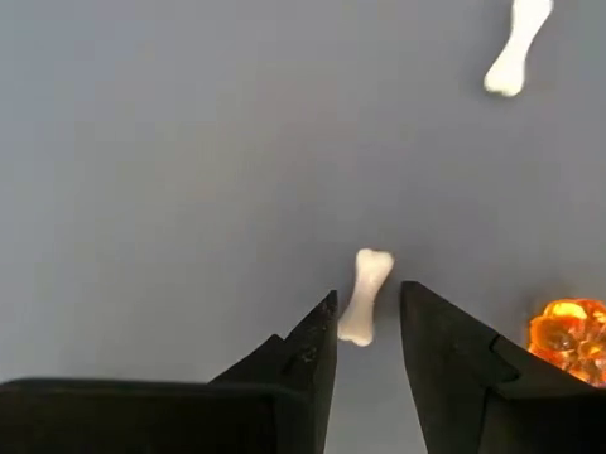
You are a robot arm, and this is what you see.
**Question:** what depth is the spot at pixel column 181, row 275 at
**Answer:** about 10.9 cm

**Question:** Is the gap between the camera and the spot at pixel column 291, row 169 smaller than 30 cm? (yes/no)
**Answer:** yes

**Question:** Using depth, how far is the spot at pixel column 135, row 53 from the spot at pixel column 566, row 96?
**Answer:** about 11.0 cm

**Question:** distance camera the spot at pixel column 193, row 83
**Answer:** about 10.6 cm

